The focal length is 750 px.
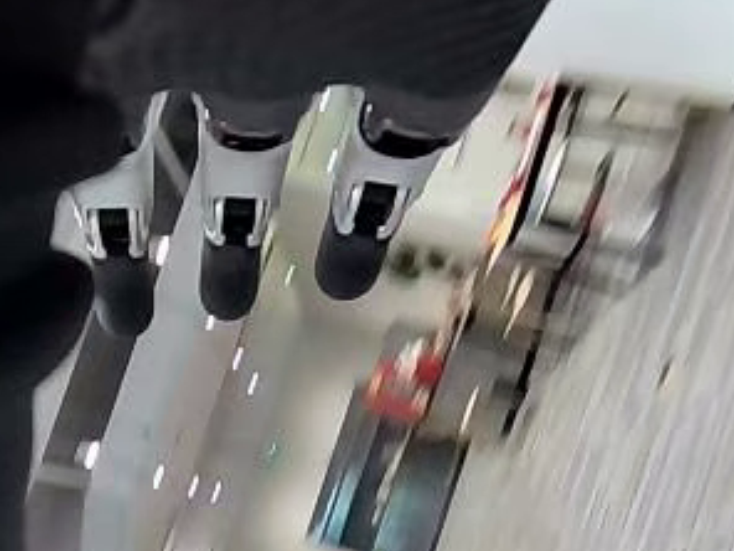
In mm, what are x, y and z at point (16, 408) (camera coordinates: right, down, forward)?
(-30, 11, 59)

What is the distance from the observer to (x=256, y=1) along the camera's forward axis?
6.8cm

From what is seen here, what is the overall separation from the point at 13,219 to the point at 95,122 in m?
0.01

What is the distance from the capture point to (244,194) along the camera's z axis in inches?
6.26

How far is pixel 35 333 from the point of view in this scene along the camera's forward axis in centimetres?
5.8

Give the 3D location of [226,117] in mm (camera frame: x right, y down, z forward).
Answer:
(-26, -29, 141)

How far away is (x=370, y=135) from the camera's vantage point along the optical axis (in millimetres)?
139

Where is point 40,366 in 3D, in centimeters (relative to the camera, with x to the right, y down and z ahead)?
(-2.7, 0.7, 5.9)

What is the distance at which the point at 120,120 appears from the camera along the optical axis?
2.52 inches

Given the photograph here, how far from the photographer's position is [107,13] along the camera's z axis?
56 millimetres

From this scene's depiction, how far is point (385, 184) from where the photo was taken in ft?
0.49

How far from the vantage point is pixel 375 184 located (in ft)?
0.49

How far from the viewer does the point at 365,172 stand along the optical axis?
0.14 m
